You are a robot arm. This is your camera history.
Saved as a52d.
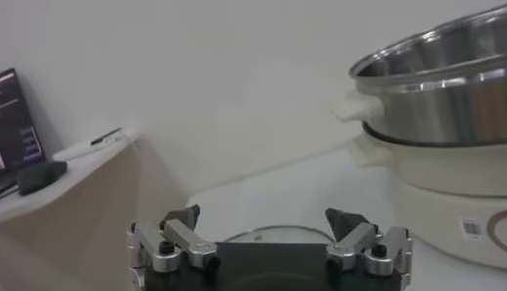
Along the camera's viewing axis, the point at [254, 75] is 73.9cm out.
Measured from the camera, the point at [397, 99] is 31.5cm away.
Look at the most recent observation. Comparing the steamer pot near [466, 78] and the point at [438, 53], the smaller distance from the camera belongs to the steamer pot near [466, 78].
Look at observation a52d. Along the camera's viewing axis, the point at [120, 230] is 89.6cm out.
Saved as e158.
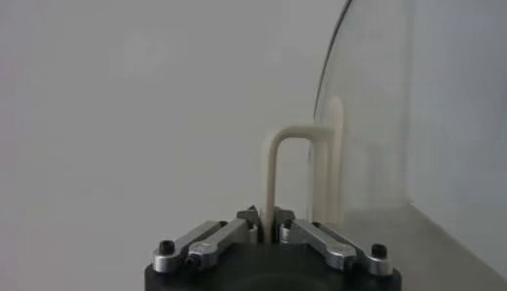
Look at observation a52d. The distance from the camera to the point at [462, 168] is 29.9cm.
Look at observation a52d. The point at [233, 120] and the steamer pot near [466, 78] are 55.8cm apart.
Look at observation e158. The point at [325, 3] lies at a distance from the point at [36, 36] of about 53.3cm.
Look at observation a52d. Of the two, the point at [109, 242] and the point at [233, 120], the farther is the point at [109, 242].
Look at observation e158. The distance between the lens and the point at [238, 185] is 61.9cm.
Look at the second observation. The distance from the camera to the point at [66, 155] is 63.8cm.
